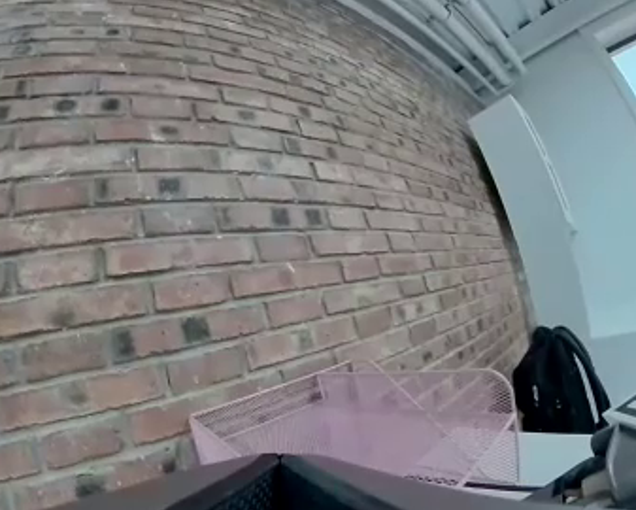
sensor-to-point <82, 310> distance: 11.6 inches
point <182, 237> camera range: 16.3 inches
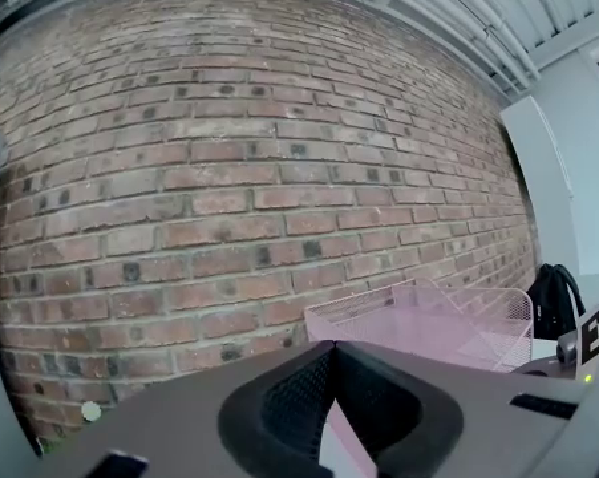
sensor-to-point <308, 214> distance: 17.2 inches
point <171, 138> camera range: 15.3 inches
